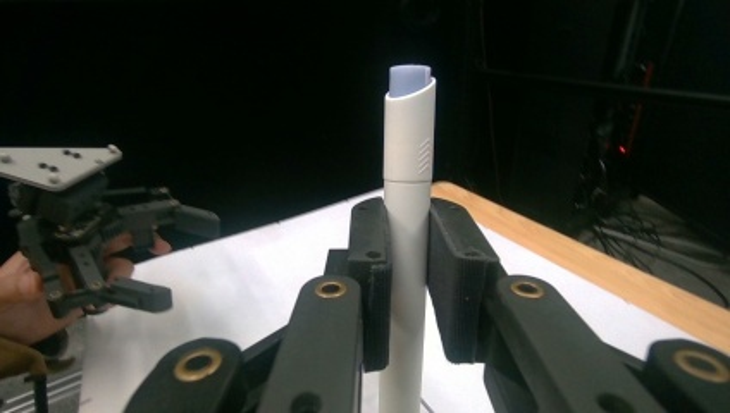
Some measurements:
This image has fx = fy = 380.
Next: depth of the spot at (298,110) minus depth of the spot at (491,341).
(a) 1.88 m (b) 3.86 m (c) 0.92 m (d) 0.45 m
c
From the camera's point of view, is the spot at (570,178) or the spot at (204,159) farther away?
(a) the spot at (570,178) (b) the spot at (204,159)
a
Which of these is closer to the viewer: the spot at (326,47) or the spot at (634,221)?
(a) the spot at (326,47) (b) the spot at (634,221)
a
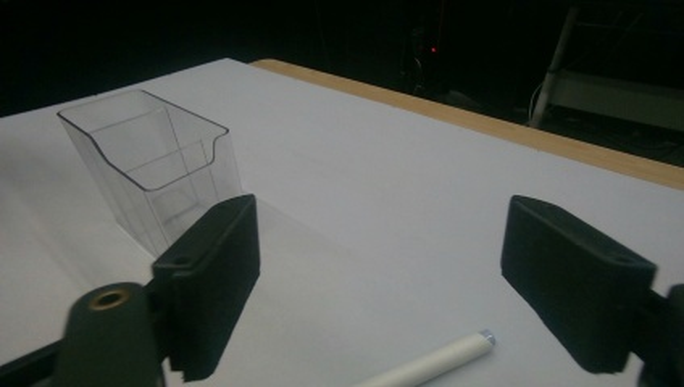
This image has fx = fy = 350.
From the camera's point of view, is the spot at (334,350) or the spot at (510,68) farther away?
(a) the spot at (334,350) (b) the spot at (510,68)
b
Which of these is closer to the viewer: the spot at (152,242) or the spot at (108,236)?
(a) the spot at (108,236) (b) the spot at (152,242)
b
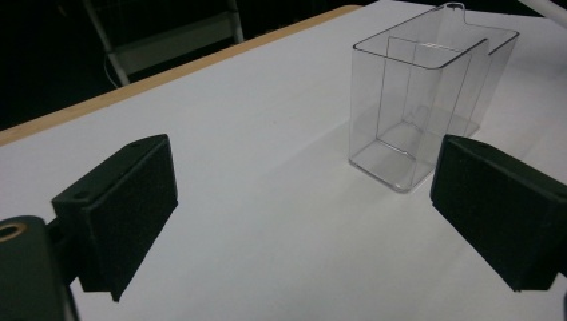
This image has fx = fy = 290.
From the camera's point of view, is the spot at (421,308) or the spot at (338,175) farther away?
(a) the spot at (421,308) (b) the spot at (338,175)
b
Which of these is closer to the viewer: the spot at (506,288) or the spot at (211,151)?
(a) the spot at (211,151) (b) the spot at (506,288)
b
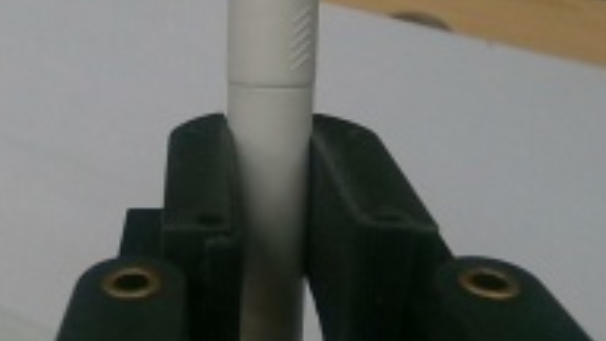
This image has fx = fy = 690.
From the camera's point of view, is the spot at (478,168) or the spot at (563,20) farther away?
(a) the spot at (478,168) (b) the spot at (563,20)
b
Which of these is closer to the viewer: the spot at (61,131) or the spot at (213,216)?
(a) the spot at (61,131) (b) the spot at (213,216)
b
